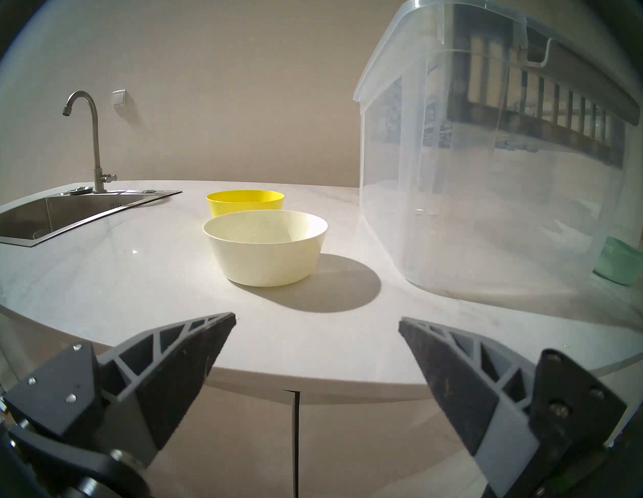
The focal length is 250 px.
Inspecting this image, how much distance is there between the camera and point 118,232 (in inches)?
13.64

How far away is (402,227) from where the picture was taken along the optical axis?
0.237m

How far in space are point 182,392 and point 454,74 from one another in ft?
0.785

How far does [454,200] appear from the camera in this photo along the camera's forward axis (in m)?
0.195

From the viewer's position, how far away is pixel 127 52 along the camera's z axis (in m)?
0.921

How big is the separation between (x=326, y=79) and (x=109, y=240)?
1058 millimetres

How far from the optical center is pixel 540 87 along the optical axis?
156 millimetres

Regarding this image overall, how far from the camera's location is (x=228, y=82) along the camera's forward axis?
3.319ft

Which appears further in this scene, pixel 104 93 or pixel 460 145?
pixel 104 93

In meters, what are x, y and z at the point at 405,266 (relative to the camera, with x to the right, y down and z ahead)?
(0.083, 0.018, 0.242)

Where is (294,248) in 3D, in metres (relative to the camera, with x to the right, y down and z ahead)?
(-0.021, 0.000, 0.202)

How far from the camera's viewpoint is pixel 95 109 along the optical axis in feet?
1.806

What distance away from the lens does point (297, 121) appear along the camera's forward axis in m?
1.079

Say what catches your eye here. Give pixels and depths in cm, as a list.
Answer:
- cream bowl (264, 246): 19.1 cm

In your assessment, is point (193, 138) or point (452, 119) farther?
point (193, 138)

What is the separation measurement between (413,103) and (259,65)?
1.096m

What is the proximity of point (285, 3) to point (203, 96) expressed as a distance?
1.796 feet
